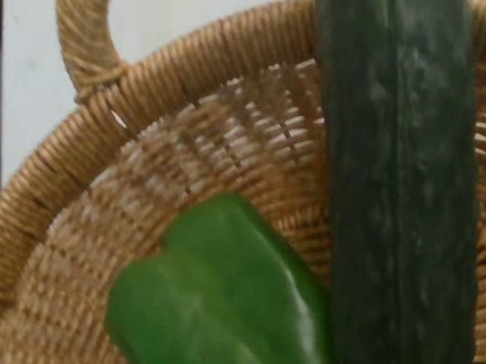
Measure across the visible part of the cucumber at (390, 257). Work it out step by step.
Physical size ≈ 3.3 cm
Endpoints: (334, 260), (476, 253)
Size in the image = sqrt((476 - 334)^2 + (260 - 253)^2) = 142 px
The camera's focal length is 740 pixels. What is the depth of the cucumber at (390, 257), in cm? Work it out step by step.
Depth = focal length * physical size / size in the image = 740 * 3.3 / 142 = 17.2 cm
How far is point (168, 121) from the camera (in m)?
0.26
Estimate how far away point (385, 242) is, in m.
0.17
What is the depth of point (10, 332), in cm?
26.7
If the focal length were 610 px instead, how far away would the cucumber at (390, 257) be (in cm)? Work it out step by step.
Depth = focal length * physical size / size in the image = 610 * 3.3 / 142 = 14.2 cm
